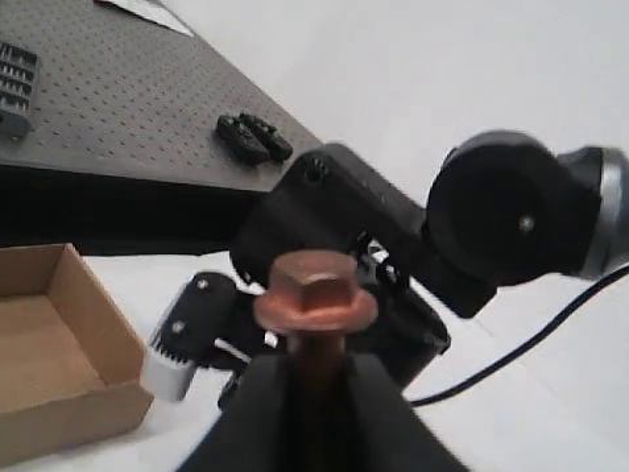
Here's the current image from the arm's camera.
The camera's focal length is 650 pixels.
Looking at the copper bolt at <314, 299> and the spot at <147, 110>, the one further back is the spot at <147, 110>.
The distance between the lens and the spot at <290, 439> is 10.6 cm.
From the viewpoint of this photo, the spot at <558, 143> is 79.3 cm away.
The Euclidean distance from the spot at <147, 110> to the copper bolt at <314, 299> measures 75.7 cm.
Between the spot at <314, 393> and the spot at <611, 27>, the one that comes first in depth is the spot at <314, 393>.
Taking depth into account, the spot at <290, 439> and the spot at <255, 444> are 2.2 cm apart.
